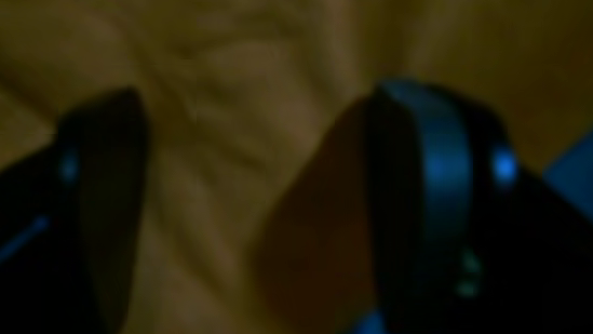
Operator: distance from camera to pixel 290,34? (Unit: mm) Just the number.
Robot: 111
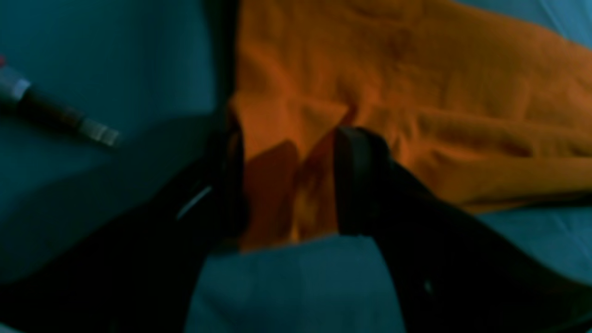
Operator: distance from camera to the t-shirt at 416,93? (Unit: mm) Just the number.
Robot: 159
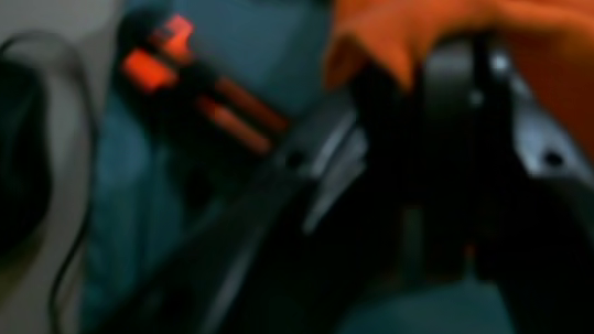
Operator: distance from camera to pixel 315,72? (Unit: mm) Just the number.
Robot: 345
